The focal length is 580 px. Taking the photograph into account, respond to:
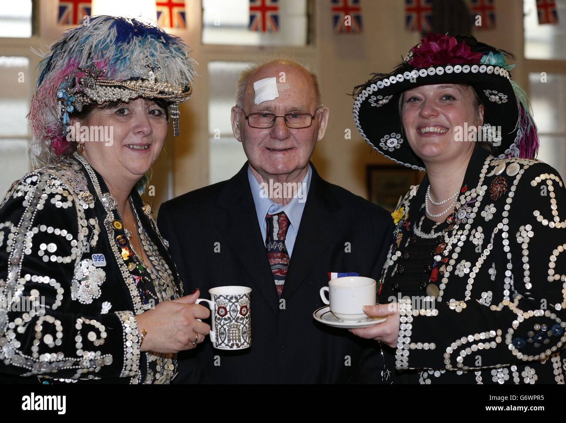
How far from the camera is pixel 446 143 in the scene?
88.5 inches

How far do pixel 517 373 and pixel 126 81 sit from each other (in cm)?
165

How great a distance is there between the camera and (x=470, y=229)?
2074mm

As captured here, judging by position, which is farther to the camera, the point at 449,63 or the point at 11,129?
the point at 11,129

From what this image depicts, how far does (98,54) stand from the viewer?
1.95 m

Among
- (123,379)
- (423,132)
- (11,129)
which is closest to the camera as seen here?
(123,379)

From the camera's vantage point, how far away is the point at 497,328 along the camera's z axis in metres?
1.86

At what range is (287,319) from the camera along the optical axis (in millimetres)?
2305

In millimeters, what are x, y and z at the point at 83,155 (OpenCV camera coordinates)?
(-707, -200, 2072)

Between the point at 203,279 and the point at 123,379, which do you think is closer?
the point at 123,379

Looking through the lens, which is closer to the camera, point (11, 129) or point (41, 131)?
point (41, 131)

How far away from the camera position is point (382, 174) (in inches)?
223

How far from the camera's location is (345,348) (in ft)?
7.78

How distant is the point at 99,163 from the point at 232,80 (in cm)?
358

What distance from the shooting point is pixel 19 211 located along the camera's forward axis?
5.58 ft

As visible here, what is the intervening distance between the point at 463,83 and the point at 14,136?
14.1ft

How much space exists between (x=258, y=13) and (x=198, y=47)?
0.69 metres

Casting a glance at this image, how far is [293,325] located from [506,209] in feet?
3.00

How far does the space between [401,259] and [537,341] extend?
0.61m

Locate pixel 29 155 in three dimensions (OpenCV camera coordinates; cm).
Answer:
(-96, -21, 221)

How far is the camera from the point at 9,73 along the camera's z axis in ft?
16.9

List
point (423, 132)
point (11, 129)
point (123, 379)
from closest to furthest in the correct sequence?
point (123, 379), point (423, 132), point (11, 129)

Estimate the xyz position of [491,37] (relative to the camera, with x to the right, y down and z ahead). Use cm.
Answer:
(210, -175, 587)
